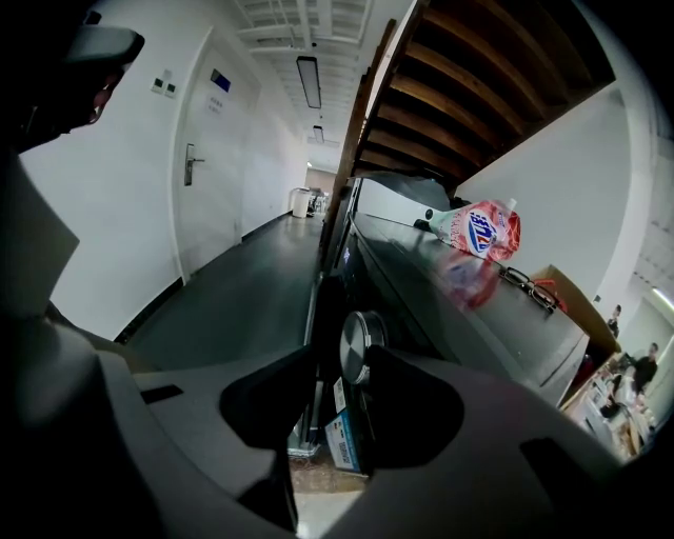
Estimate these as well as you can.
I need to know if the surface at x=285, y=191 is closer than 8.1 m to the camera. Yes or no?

Yes.

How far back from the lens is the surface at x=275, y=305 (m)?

1.22 m.

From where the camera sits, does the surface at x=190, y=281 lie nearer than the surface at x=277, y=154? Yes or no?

Yes.

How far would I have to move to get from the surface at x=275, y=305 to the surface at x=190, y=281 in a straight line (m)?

0.86 m.

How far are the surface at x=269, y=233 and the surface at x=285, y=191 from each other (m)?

1.75 m.

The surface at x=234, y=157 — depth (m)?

1.39 m.

